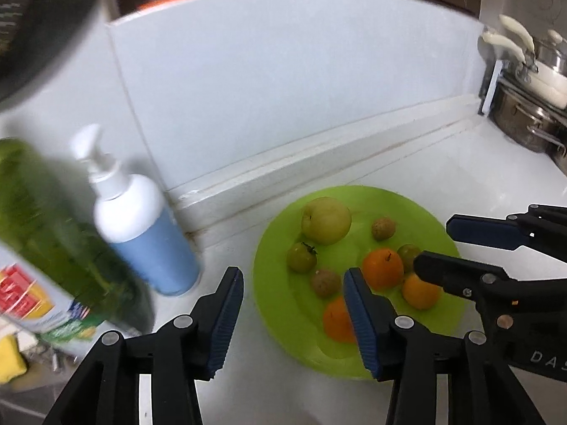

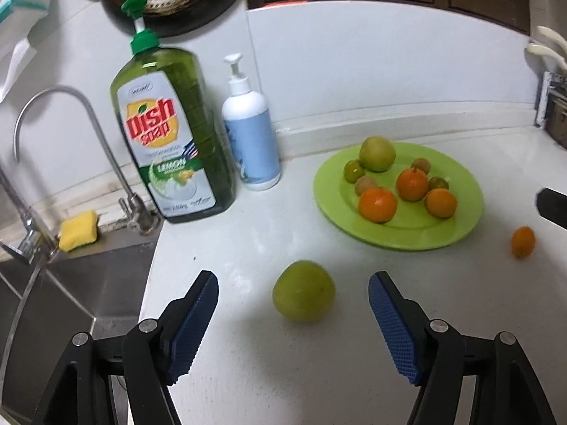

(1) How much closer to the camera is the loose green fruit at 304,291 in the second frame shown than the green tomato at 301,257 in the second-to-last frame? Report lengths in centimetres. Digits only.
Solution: 6.0
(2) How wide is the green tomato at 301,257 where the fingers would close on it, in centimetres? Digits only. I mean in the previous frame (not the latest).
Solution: 2.9
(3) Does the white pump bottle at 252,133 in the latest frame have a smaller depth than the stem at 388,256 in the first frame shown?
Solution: No
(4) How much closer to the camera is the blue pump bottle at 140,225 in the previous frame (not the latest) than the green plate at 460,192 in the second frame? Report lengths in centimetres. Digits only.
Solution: 12.3
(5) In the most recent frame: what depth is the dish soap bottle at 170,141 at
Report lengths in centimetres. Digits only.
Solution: 25.4
